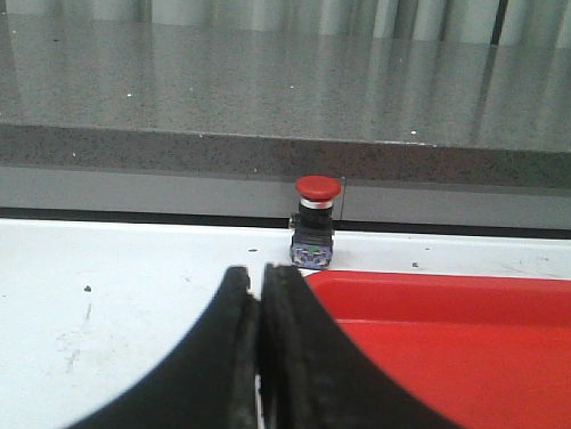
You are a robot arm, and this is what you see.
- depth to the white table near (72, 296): 43 cm
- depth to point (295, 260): 49 cm
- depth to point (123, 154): 51 cm
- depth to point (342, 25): 102 cm
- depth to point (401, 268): 51 cm
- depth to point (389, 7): 95 cm
